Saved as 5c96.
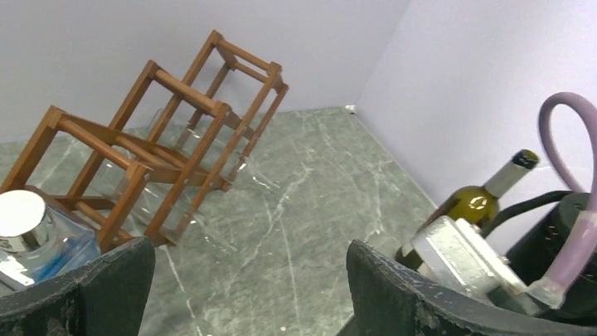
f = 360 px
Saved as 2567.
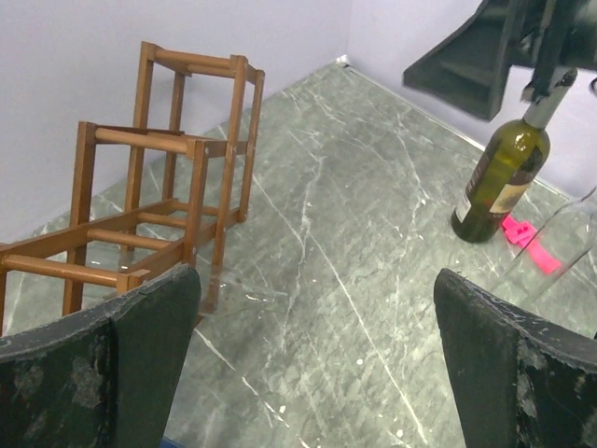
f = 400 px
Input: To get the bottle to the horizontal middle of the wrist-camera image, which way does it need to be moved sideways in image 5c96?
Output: right
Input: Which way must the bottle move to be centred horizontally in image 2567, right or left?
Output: left
